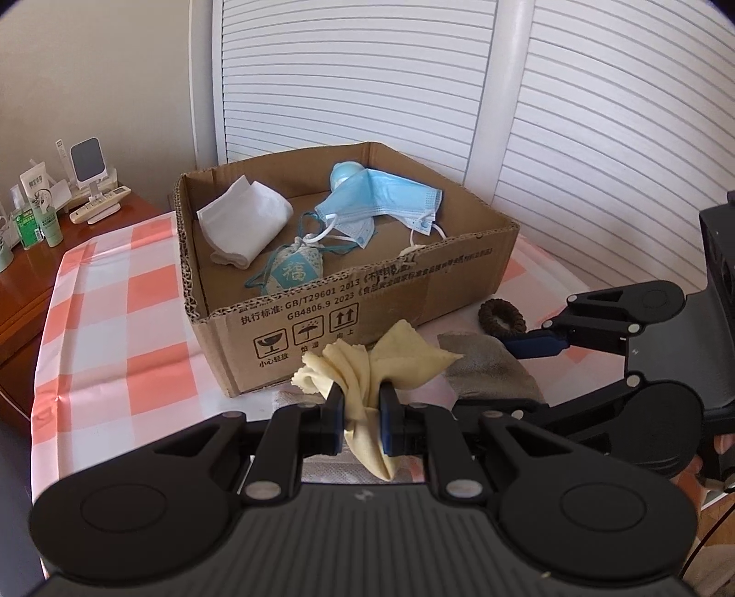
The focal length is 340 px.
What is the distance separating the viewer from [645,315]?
147mm

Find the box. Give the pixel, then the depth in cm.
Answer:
(348, 317), 21.9 cm

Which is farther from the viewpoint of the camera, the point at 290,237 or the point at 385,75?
the point at 385,75

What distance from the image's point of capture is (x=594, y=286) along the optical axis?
0.441 m

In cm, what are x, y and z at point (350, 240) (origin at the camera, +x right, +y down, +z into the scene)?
(-1.3, -6.5, 32.3)

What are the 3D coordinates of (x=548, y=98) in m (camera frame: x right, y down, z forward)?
(0.246, -0.279, 0.341)

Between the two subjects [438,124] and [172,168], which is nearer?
[438,124]

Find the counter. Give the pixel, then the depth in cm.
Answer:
[114,349], 23.1 cm

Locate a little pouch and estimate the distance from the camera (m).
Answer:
[293,271], 0.259 m

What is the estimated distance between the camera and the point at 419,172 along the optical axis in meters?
0.358

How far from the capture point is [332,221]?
11.56 inches

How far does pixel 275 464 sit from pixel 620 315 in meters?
0.202

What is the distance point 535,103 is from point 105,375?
0.566m

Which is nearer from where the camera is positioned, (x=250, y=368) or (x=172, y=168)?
(x=250, y=368)

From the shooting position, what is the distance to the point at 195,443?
0.254 feet

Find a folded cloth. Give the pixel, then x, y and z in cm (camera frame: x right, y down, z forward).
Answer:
[245,221], at (-11.2, -8.3, 30.4)

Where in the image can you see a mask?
(381,200)

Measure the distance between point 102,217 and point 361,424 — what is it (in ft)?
2.121

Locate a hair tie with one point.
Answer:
[501,316]

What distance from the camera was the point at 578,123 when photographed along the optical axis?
0.335 m

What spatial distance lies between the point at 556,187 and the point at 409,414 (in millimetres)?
447

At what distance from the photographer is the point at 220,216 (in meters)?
0.282

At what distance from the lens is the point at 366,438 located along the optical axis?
0.129 m
